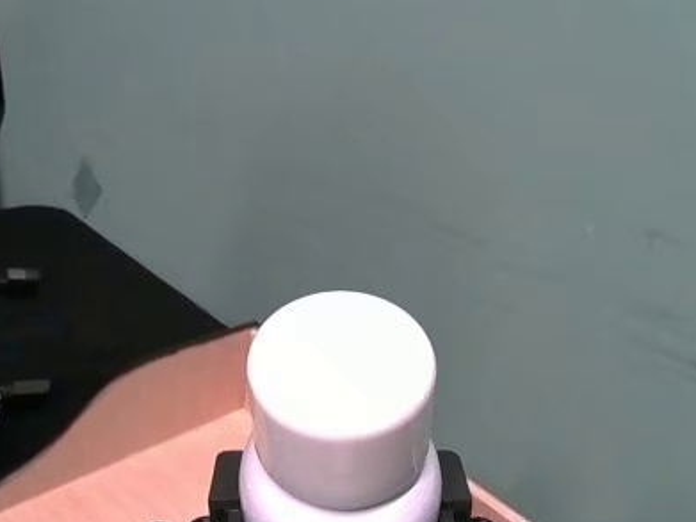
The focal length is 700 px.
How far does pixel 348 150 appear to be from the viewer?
50.4 cm

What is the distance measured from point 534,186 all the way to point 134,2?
0.44 metres

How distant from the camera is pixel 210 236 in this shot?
64.4 centimetres

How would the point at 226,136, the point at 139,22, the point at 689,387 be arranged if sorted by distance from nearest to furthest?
the point at 689,387
the point at 226,136
the point at 139,22

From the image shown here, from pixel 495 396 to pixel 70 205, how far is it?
0.59 meters

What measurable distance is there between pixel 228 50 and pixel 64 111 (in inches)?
12.71

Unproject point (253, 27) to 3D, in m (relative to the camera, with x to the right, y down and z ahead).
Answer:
(-0.074, -0.182, 0.541)

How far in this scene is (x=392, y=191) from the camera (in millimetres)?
484

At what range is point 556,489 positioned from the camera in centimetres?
44.5

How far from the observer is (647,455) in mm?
400

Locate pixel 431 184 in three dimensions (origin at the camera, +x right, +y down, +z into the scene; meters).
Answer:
(0.054, -0.050, 0.460)

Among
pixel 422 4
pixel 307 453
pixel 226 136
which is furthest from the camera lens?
pixel 226 136

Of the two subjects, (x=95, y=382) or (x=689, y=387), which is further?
(x=95, y=382)

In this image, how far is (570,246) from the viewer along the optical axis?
0.40 metres

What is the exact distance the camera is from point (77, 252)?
0.74 meters

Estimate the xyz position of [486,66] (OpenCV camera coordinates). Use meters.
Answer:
(0.081, -0.113, 0.414)

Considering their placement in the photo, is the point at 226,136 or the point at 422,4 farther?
the point at 226,136

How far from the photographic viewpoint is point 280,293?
1.939 feet

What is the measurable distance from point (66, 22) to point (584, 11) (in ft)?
1.92

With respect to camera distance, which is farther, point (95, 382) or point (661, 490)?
point (95, 382)

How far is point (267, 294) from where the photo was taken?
0.60m

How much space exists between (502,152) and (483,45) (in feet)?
0.21

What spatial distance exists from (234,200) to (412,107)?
0.21 metres
